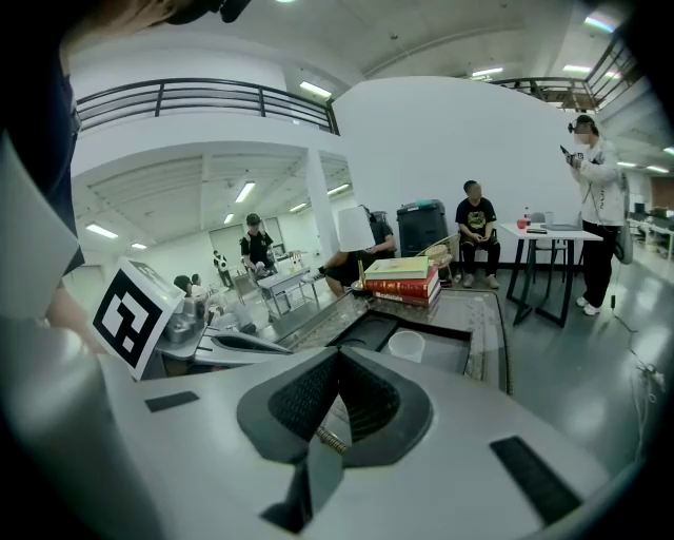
**Question:** Depth to the cup at x=407, y=345, please.
**Answer:** 291 mm

**Question:** From where this photo was taken, how far away is pixel x=203, y=268?
**Answer:** 4291 mm

**Question:** Pick the nearer of pixel x=478, y=190 and pixel x=464, y=300.
**Answer:** Pixel x=464, y=300

**Question:** How long would a straight line from the cup at x=407, y=345 to pixel x=383, y=382 be?
**Answer:** 276 mm

**Question:** Is pixel x=459, y=289 more distant from the camera than 300 mm?
**Answer:** Yes

**Question:** Who's farther from the camera here, pixel x=383, y=382 or pixel x=396, y=323?
**Answer:** Pixel x=396, y=323

**Question:** What is the distance between the camera and pixel x=341, y=130?
**Answer:** 2589 mm

**Question:** What distance separates pixel x=396, y=323 from pixel x=459, y=289?
**Answer:** 336 mm

